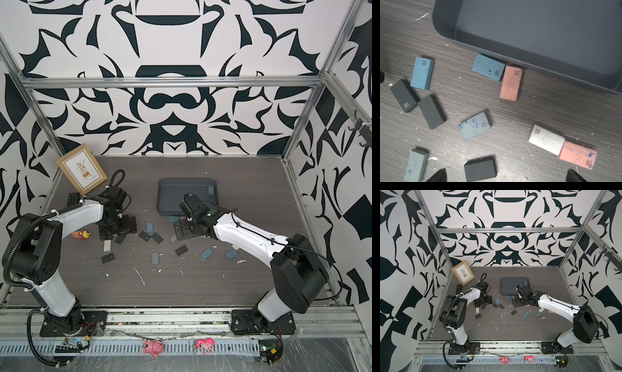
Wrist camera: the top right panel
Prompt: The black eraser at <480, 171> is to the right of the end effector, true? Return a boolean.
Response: False

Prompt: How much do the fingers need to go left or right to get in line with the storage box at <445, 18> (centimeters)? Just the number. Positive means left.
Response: 9.0

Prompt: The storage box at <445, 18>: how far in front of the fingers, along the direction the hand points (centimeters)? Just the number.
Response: 13.6

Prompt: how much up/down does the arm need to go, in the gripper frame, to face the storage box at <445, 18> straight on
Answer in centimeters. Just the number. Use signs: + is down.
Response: -11.0

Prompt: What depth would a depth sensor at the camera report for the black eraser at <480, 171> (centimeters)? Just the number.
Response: 17.8

